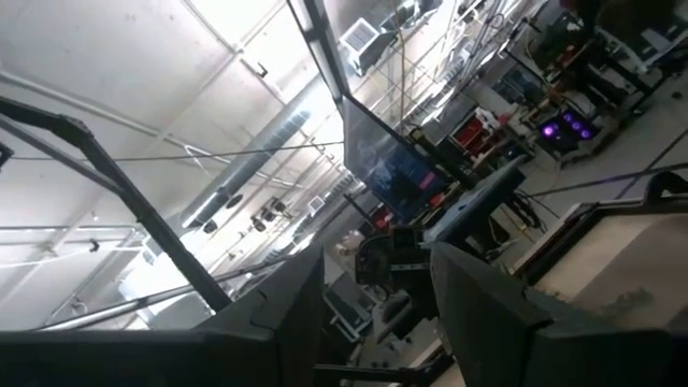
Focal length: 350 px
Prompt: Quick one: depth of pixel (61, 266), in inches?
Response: 128.1 inches

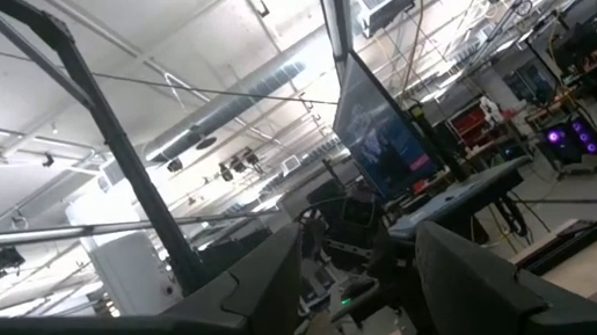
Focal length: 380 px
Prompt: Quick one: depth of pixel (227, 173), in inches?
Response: 191.2 inches

